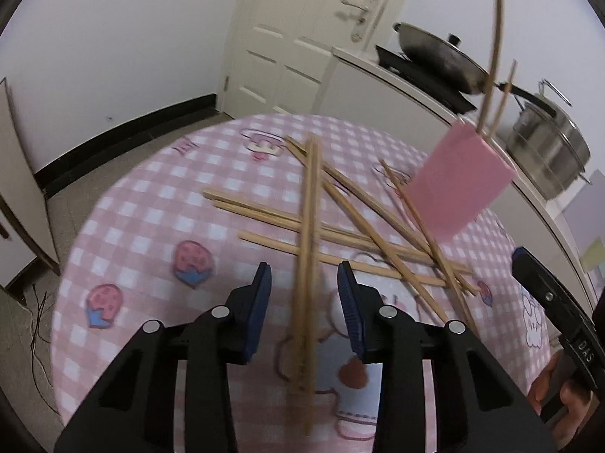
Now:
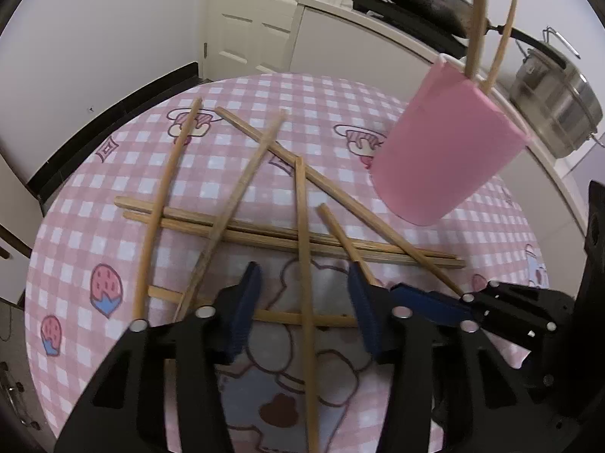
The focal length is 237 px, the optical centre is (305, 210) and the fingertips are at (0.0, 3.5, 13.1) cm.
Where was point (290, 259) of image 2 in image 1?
[356, 253]
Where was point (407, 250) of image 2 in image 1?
[433, 257]
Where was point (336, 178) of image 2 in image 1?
[381, 202]
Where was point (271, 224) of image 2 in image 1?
[340, 227]
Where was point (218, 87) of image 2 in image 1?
[280, 119]
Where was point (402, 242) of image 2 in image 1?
[430, 249]
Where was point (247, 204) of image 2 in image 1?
[321, 211]
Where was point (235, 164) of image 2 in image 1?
[307, 181]
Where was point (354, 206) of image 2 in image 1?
[397, 222]
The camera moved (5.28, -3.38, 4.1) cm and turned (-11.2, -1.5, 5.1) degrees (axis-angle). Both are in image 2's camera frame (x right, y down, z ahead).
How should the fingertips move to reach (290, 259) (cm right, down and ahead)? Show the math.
Same point in image 1: (356, 253)
Lens distortion: small
With the camera's turn undone = (356, 253) rotated by (11.2, 1.5, -5.1) degrees = (363, 201)
Parallax in x = 363 − 290 = 73 px
Pixels from centre = 363 − 305 = 58 px
Depth = (focal length × move right − pixels from centre × move ahead) ÷ parallax = (237 × 5.28 − 58 × 4.1) ÷ 73 = (1251.36 − 237.8) ÷ 73 = 1013.56 ÷ 73 = 13.9 cm
Right of the camera = (x − centre x) × depth ÷ focal length = (290 − 305) × 13.9 ÷ 237 = -0.9 cm
Down from the camera = (y − centre y) × depth ÷ focal length = (259 − 210) × 13.9 ÷ 237 = 2.9 cm
Offset = (right, down, depth) − fingertips = (-0.9, 2.9, 13.9) − (0.0, 3.5, 13.1) = (-0.9, -0.6, 0.8) cm
If I closed now, would that point be between the fingertips? maybe
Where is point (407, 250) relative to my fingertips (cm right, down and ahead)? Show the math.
Same point in image 1: (433, 257)
Lens distortion: large, but it mostly cancels out here
With the camera's turn undone = (433, 257) rotated by (11.2, 1.5, -5.1) degrees = (441, 199)
Parallax in y = 199 − 250 = -51 px
Pixels from centre = 199 − 210 = -11 px
Depth = (focal length × move down − pixels from centre × move ahead) ÷ parallax = (237 × (-3.38) − (-11) × 4.1) ÷ (-51) = (-801.06 − (-45.1)) ÷ (-51) = -755.96 ÷ (-51) = 14.8 cm
Right of the camera ≈ 6.9 cm
Down from the camera ≈ 2.8 cm
Offset = (right, down, depth) − fingertips = (6.9, 2.8, 14.8) − (0.0, 3.5, 13.1) = (6.9, -0.7, 1.7) cm
If I closed now, would that point be between the fingertips? no
